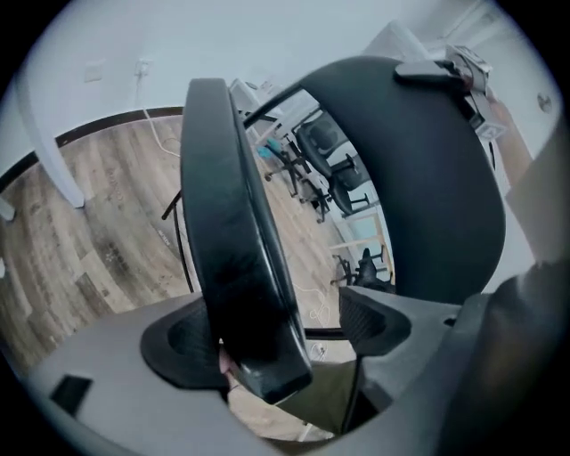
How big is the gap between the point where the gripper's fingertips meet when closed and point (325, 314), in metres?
1.647

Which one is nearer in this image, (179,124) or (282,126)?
(179,124)

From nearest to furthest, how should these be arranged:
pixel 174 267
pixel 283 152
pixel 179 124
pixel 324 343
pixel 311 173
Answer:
pixel 174 267 < pixel 179 124 < pixel 324 343 < pixel 283 152 < pixel 311 173

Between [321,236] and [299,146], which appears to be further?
[321,236]

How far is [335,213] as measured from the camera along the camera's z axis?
7.691 feet

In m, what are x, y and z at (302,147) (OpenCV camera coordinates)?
(0.152, -0.655, 1.013)

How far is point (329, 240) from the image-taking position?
1957mm

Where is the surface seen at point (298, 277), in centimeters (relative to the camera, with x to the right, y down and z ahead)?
(13.9, 48.3, 121.3)

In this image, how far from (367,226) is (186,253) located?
110.22 inches

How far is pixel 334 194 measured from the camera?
1406 millimetres

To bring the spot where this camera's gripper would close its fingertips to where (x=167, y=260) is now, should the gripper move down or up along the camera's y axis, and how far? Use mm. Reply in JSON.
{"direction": "down", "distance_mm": 113}

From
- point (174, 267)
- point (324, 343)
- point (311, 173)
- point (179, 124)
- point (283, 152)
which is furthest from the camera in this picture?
point (311, 173)

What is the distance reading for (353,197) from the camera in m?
2.228

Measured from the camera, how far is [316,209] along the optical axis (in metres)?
1.899

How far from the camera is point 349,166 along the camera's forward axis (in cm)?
123.9

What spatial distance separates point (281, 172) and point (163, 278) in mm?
1463

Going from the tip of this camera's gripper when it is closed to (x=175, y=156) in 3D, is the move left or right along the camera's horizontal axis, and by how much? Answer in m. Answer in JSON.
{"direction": "left", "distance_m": 0.698}

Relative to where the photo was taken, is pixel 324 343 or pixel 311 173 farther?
pixel 311 173

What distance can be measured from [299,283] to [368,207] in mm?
1770

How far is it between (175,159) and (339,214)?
8.201 ft

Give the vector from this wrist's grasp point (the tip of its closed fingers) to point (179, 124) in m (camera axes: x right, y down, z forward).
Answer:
(-0.785, -0.814, 0.589)

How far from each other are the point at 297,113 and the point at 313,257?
1887 mm

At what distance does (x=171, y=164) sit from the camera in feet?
2.069

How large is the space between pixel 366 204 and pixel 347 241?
0.816 metres

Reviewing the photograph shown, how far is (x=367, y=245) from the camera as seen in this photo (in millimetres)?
2544

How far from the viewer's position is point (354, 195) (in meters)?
2.203

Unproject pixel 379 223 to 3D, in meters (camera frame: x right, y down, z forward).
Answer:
(1.182, -0.028, 1.451)
